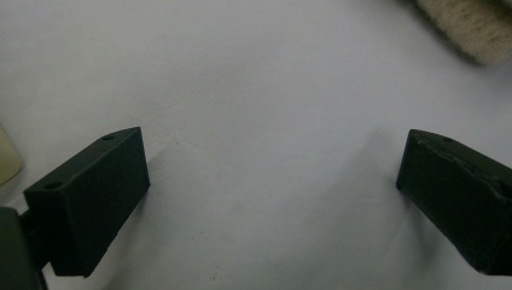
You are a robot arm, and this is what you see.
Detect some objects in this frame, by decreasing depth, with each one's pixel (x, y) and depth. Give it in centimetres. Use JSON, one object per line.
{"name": "beige fuzzy cloth", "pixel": [482, 29], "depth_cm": 11.7}
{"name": "cream plastic object", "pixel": [10, 163], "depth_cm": 9.1}

